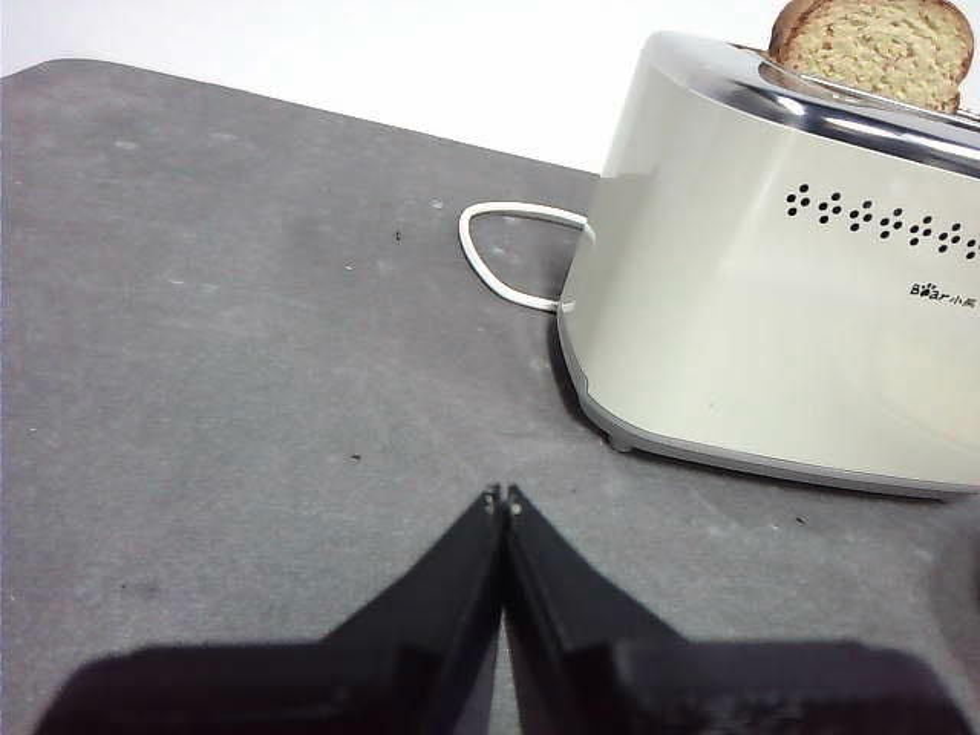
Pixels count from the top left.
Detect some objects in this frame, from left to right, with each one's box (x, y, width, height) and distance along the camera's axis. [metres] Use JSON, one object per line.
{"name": "cream toaster", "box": [557, 34, 423, 462], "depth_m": 0.289}
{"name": "bread slice", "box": [769, 0, 205, 112], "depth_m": 0.344}

